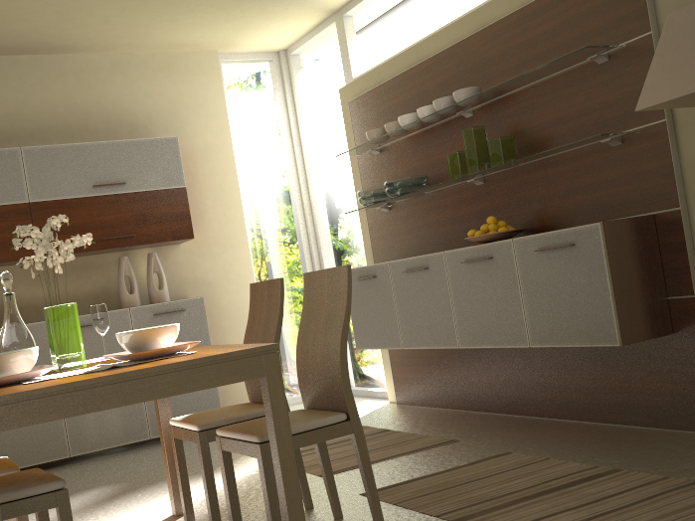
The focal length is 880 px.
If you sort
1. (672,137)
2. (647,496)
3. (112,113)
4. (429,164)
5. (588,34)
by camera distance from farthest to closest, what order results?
(112,113)
(429,164)
(588,34)
(672,137)
(647,496)

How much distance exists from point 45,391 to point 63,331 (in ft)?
2.65

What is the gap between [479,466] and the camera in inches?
162

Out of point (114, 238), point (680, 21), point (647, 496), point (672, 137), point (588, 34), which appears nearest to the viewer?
point (647, 496)

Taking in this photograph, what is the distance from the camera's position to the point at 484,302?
486 cm

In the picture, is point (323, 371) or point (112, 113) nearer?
point (323, 371)

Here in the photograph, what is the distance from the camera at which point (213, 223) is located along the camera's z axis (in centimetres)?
707

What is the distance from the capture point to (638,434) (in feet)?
14.2

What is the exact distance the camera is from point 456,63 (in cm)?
536

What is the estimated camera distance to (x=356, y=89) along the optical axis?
6.48m

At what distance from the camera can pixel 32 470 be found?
3010 millimetres

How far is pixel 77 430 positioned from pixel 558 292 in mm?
3548

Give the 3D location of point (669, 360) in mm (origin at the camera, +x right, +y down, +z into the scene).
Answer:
(1524, 475, 4241)

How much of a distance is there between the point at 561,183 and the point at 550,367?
1035mm

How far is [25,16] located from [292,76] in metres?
2.46

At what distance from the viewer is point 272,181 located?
749 centimetres

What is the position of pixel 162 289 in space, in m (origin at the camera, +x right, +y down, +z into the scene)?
(-1.39, 0.22, 6.58)

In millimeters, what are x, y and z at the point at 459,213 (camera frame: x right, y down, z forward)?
(695, -292, 5519)

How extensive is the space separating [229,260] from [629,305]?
377 centimetres

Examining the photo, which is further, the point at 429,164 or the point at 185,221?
the point at 185,221

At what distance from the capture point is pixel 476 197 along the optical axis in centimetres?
535

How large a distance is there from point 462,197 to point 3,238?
123 inches

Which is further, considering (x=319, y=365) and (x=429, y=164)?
(x=429, y=164)
